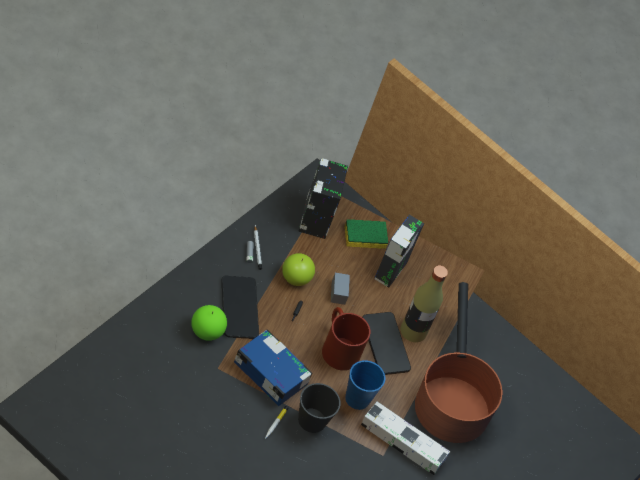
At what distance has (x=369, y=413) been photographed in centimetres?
523.1

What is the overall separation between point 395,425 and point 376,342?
22.7 cm

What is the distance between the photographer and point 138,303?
209.03 inches

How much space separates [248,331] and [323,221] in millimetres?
322

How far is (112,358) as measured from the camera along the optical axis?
521.5 cm

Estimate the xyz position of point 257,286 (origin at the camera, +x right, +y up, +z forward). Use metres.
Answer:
(-0.136, -0.101, 5.403)

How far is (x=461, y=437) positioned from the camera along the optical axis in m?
5.262

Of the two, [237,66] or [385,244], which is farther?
[237,66]

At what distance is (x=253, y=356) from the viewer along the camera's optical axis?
17.183 ft

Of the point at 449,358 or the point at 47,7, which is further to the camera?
the point at 47,7

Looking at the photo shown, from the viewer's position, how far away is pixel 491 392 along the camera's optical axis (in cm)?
532.1

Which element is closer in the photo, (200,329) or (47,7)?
(200,329)

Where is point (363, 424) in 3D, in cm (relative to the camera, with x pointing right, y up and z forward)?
(9.2, -38.9, 524.7)

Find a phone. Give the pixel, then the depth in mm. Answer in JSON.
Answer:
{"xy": [387, 343], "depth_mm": 5381}

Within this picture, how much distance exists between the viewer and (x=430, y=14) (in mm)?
7246

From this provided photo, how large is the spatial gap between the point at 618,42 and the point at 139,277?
1.742 meters

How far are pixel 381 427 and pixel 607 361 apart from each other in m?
0.701

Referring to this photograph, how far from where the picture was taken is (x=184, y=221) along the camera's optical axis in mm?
6621
